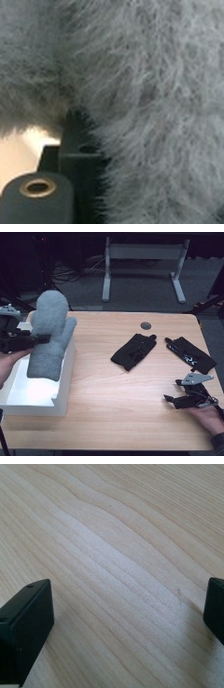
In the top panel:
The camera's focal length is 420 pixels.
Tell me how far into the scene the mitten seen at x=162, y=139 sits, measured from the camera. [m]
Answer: 0.082 meters
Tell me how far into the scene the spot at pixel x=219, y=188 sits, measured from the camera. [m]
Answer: 0.082 meters
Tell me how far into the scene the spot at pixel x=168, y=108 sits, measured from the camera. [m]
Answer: 0.082 meters
